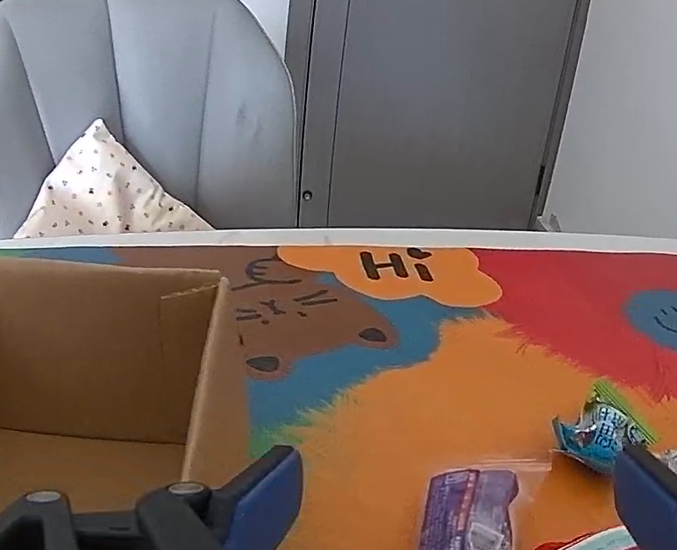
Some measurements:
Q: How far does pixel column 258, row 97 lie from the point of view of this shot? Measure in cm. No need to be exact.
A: The depth is 89 cm.
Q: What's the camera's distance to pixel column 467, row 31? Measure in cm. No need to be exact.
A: Close to 182 cm.
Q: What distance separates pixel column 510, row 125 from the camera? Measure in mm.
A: 1980 mm, roughly.
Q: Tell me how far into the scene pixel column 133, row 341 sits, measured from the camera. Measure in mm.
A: 277 mm.
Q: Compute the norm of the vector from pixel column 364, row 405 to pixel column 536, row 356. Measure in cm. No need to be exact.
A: It's about 12 cm.
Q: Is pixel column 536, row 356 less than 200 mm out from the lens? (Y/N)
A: N
